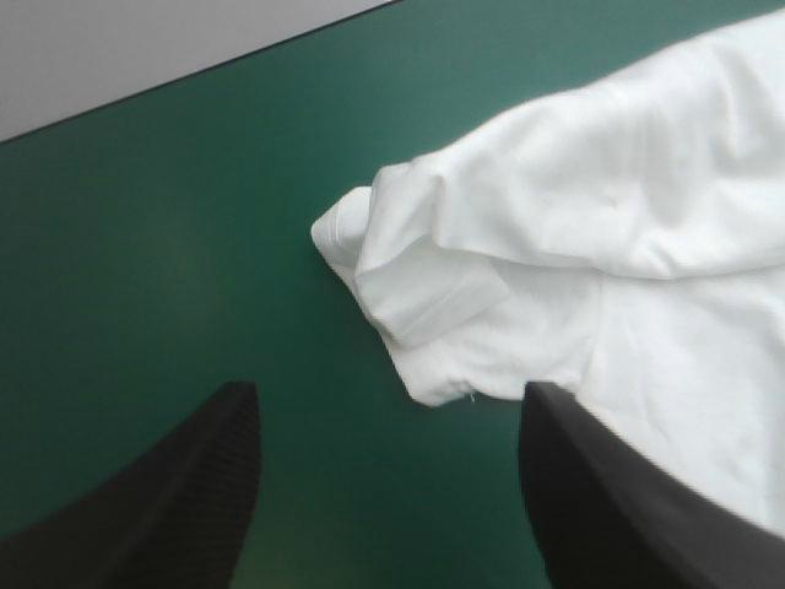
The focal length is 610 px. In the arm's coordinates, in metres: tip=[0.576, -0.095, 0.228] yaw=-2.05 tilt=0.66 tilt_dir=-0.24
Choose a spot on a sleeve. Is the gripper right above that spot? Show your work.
Sleeve: at (429, 308)
Where the gripper would land: (452, 427)
Offset right in the picture ≈ -0.005 m
Offset up in the picture ≈ 0.047 m
Picture right, in the arm's axes = (cos(yaw), sin(yaw)) = (cos(-2.05), sin(-2.05)) = (-0.461, -0.887)
Picture up, in the arm's axes = (-sin(yaw), cos(yaw)) = (0.887, -0.461)
Move = offset right * picture right + offset up * picture up = -0.005 * (-0.461, -0.887) + 0.047 * (0.887, -0.461) = (0.044, -0.017) m
New position = tip + move = (0.576, -0.095) + (0.044, -0.017) = (0.620, -0.112) m
Distance to move = sqrt(0.044^2 + (-0.017)^2) = 0.047 m
Lined up (within 0.02 m)? 0.047 >= 0.02, so no
